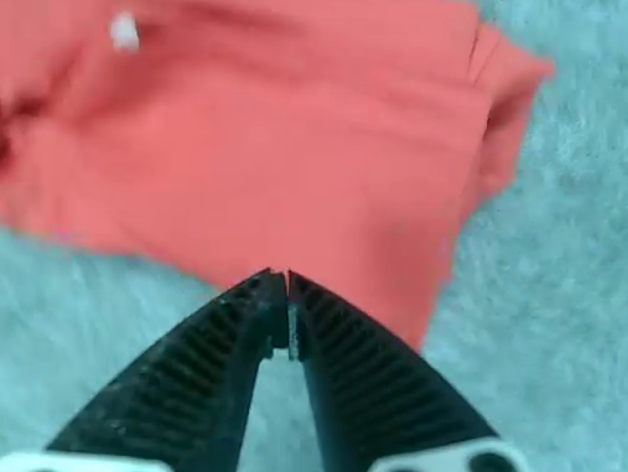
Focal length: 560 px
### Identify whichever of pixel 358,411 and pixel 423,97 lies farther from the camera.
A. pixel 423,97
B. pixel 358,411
A

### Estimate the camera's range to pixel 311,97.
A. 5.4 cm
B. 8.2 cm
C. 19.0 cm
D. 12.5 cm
C

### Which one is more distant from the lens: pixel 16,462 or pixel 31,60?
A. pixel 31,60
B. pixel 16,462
A

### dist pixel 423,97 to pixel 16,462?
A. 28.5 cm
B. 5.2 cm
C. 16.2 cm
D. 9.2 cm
C

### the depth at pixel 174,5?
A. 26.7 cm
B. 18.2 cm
B

